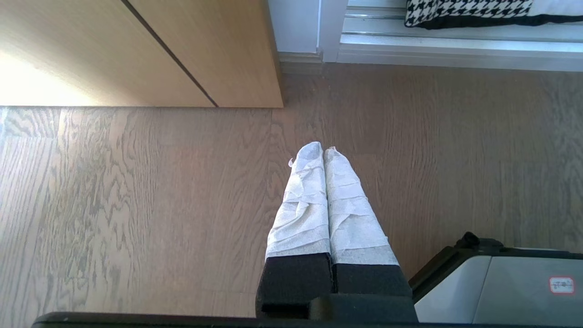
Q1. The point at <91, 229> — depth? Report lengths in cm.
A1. Around 69.6cm

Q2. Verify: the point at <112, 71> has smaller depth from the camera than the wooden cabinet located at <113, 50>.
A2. No

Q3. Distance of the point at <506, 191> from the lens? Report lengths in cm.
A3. Around 68.2cm

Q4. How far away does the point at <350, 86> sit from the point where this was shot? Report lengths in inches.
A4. Around 28.5in

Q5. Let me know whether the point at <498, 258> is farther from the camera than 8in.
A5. Yes

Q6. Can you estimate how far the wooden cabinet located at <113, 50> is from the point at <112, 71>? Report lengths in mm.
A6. Around 85mm

